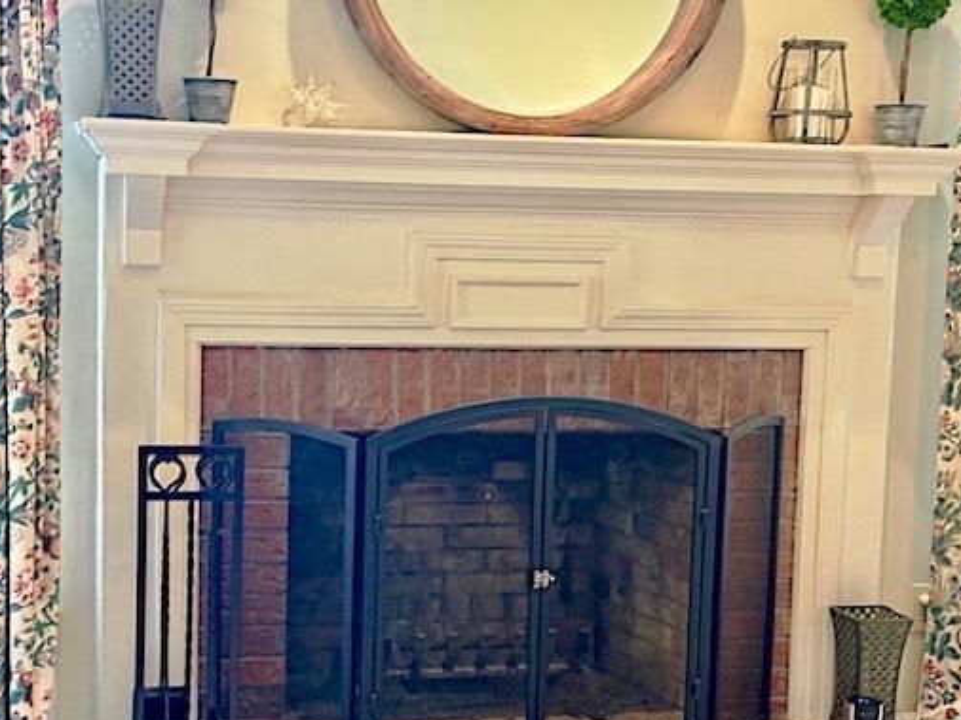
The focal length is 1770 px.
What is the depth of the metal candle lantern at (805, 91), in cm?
440.2
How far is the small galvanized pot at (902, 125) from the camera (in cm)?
442.2
